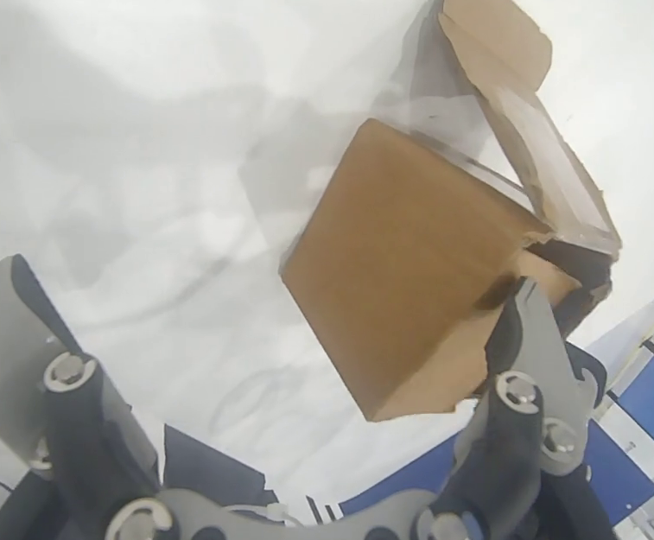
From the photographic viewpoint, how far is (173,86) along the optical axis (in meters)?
0.12

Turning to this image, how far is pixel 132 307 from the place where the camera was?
0.545ft

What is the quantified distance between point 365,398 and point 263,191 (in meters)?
0.09

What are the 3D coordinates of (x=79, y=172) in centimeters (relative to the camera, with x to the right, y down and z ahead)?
(-7.7, -3.0, 12.2)

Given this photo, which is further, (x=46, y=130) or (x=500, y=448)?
(x=46, y=130)

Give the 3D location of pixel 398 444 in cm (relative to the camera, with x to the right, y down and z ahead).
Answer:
(8.2, 19.9, 47.8)

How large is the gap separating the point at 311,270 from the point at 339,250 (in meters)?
0.02

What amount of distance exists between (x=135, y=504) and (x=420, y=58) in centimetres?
16.2

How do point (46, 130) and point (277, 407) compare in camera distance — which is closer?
point (46, 130)

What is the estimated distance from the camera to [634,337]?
161.13 inches

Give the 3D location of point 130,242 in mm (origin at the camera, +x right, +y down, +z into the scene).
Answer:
(-72, -10, 147)

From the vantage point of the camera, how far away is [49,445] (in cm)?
7.1

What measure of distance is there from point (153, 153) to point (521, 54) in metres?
0.15

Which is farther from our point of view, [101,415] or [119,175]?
[119,175]

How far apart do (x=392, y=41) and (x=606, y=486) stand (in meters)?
0.70

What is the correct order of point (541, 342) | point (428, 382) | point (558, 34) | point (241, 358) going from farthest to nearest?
point (241, 358) > point (558, 34) > point (428, 382) > point (541, 342)

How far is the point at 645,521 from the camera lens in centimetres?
508.2

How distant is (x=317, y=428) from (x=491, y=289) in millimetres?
250

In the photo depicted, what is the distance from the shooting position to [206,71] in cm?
12.2

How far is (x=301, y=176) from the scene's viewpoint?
0.16 metres

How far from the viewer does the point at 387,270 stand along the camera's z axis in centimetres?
15.1

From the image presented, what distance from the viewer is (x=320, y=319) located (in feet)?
0.57

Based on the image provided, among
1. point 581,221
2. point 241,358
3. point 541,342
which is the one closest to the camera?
point 541,342
